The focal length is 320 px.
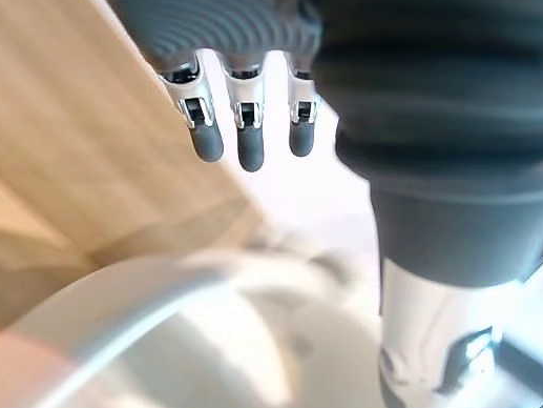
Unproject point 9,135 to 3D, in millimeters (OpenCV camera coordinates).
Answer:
(-76, -20, 93)

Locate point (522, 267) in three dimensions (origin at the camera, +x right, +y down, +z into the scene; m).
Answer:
(0.048, 0.012, 0.060)

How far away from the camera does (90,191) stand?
0.103 m

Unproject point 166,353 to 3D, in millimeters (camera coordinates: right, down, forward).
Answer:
(-39, 56, 117)

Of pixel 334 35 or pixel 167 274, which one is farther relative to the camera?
pixel 167 274

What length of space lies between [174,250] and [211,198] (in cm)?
2.3

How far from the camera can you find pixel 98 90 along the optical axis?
0.099 m

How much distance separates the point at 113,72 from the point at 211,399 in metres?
0.126

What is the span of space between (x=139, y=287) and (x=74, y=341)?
0.075 feet

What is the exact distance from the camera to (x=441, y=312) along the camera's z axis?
6.6cm

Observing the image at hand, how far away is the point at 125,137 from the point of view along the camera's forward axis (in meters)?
0.104

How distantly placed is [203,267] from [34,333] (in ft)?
0.168

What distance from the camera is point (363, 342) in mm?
158

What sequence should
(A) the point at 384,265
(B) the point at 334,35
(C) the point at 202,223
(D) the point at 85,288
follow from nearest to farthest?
(B) the point at 334,35 < (A) the point at 384,265 < (D) the point at 85,288 < (C) the point at 202,223

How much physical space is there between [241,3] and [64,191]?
0.267 feet

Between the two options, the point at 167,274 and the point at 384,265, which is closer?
the point at 384,265

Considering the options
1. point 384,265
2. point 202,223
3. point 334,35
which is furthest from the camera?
point 202,223

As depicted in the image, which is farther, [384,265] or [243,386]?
[243,386]

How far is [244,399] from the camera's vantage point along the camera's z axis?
0.446 feet

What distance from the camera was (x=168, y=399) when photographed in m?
0.118

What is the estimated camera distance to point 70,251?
0.340ft

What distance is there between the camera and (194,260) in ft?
0.386

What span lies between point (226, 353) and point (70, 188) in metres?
0.086
